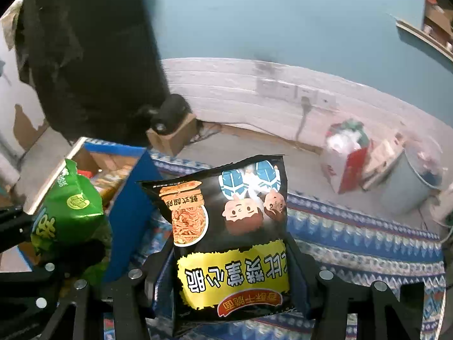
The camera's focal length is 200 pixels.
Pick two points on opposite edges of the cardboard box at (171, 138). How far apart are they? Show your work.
True size ~ 25.6 cm
Edges: (152, 146), (197, 128)
Size in the image = sqrt((197 - 152)**2 + (146 - 128)**2) = 48 px
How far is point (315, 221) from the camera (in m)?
0.323
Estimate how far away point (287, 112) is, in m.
0.808
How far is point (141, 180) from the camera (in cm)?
31.6
